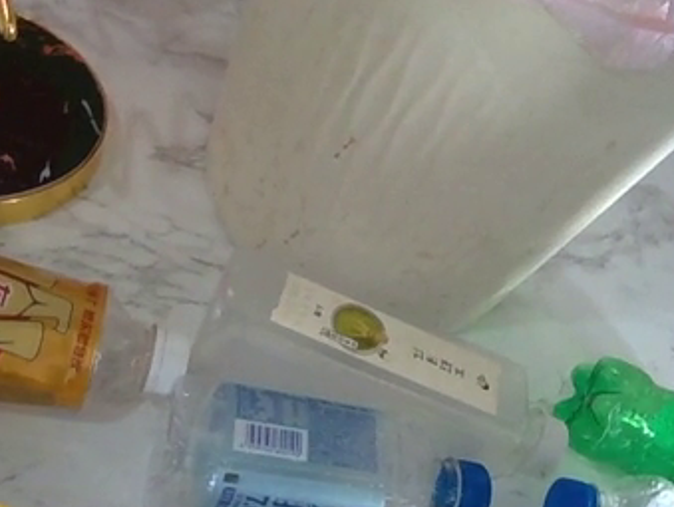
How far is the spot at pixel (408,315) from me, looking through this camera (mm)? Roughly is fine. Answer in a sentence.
The range from the camera to the spot at pixel (408,315) is 439 millimetres.
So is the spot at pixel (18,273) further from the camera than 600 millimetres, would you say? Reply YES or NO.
NO.
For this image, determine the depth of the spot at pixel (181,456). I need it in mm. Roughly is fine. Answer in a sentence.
From where the picture was taken, the spot at pixel (181,456) is about 330 millimetres away.
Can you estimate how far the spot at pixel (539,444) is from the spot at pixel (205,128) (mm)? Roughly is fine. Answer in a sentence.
Taking depth into account, the spot at pixel (205,128) and the spot at pixel (539,444) are 284 millimetres apart.
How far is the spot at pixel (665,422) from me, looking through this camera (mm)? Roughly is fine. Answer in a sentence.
The depth of the spot at pixel (665,422) is 432 millimetres.
